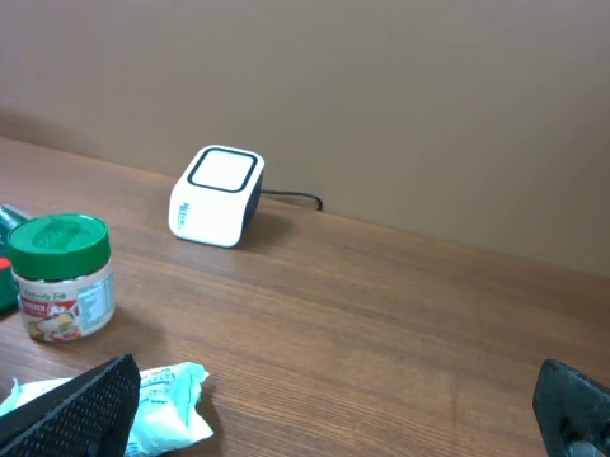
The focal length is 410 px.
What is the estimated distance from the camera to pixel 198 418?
0.252 m

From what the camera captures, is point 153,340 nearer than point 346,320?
Yes

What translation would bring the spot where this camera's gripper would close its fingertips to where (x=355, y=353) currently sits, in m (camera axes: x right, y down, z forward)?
(0.039, 0.078, 0.275)

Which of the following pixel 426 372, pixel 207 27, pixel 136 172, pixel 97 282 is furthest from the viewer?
pixel 136 172

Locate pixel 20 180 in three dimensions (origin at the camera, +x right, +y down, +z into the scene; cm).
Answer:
(-38.9, -6.6, 59.4)

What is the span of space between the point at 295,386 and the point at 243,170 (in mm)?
291

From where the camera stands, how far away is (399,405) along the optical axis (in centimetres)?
32.2

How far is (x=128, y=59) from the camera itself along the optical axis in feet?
2.059

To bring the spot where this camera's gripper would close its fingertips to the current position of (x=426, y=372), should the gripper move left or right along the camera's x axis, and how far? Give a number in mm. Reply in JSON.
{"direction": "right", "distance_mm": 100}

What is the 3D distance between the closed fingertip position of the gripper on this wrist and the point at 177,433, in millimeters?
188

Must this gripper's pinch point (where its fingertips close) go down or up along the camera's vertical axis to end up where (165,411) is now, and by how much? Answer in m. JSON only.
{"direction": "down", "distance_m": 0.073}

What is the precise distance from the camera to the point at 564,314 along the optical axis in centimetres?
47.0

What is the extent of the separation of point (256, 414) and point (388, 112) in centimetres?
42.1

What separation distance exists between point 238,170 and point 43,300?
26.9 centimetres

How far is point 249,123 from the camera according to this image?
62.0 cm

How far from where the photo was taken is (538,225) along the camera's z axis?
1.867 feet

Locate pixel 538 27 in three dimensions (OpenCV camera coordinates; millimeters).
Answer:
(281, -243, 472)

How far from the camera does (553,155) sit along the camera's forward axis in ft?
1.727

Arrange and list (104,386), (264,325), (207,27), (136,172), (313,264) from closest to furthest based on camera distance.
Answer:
(104,386) < (264,325) < (313,264) < (207,27) < (136,172)

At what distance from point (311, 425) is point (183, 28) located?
0.541 m

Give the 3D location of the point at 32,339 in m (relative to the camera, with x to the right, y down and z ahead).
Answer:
(-0.213, 0.088, 0.339)

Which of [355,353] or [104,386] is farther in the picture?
[355,353]

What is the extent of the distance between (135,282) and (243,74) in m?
0.331

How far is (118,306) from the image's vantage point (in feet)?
1.269

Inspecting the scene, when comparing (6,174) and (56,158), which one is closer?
(6,174)

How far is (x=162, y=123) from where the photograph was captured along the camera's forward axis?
2.157ft

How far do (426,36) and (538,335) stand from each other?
38.2 centimetres
